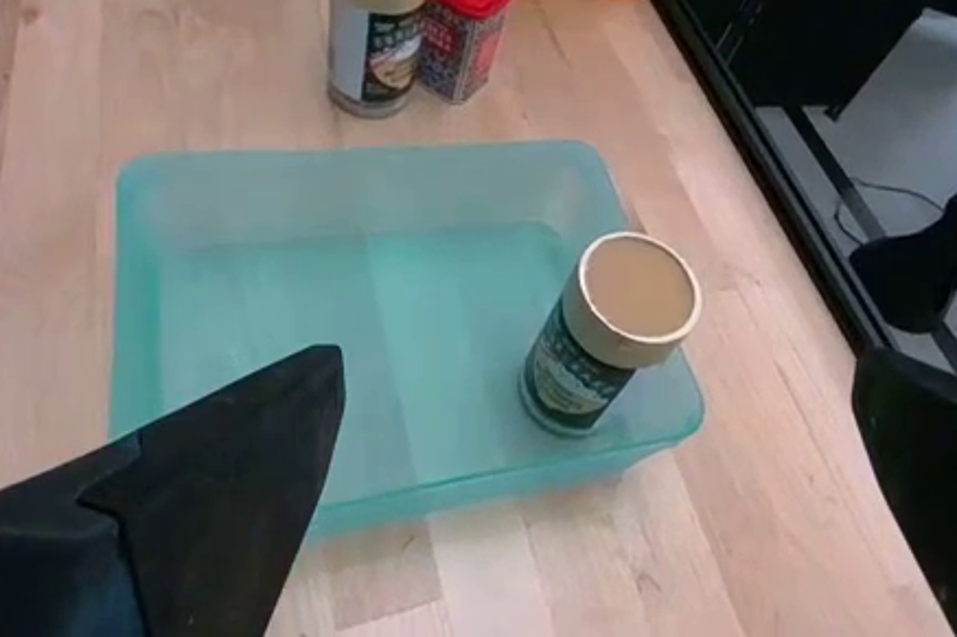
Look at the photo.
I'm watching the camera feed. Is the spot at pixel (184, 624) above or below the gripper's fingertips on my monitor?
Below
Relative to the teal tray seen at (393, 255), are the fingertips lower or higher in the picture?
Lower
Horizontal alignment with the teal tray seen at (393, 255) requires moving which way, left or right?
Left
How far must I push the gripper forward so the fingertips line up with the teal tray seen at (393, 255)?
Approximately 11.7 in
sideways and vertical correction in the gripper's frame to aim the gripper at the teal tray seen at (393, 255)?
3.7 in to the left, then 3.7 in down
